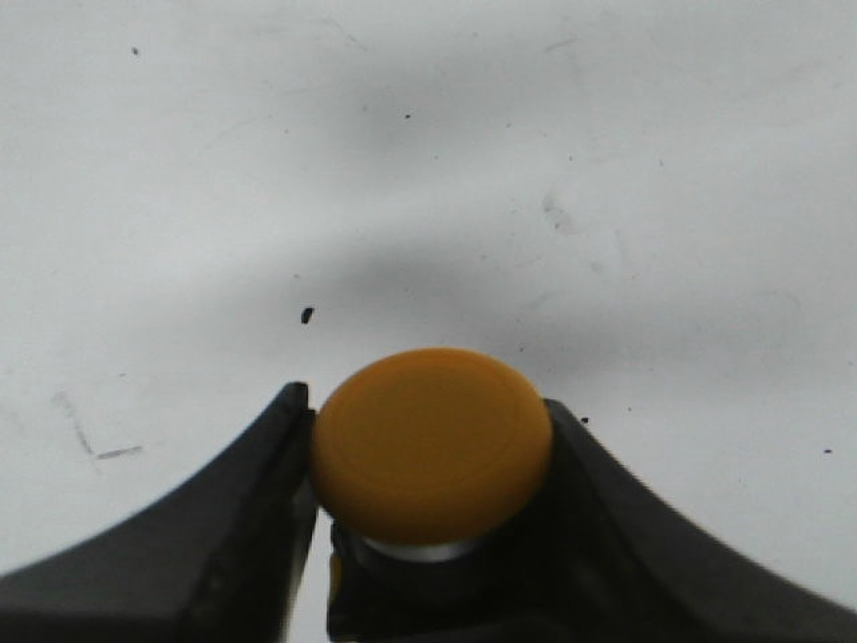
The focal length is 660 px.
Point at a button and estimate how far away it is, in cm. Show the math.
Position in the image: (433, 438)
Opposite edges: (312, 446), (549, 446)
Size in the image = 549 − 312 = 237 px
True size ≈ 3.7 cm
Depth = focal length × true size ÷ size in the image = 660 × 3.7 ÷ 237 = 10.3 cm
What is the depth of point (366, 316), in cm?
22.6
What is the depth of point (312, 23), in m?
0.204
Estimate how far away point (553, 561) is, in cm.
10.0
